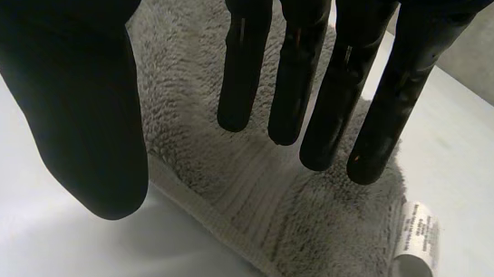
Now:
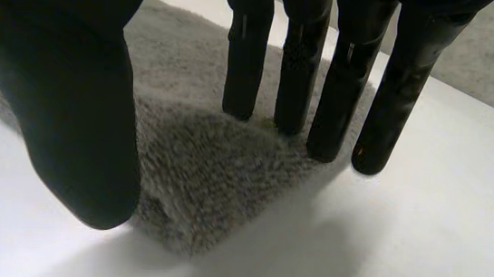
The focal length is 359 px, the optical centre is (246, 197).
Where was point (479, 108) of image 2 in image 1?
out of view
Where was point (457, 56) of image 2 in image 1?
out of view
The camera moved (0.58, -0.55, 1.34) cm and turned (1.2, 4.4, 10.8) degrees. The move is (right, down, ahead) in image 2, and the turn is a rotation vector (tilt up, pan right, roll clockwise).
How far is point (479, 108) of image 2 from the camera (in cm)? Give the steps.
Match in image 1: out of view, so can't triangulate
Estimated depth ≈ 54.2 cm
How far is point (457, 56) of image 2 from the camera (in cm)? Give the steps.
Match in image 1: out of view, so can't triangulate
Estimated depth ≈ 57.8 cm
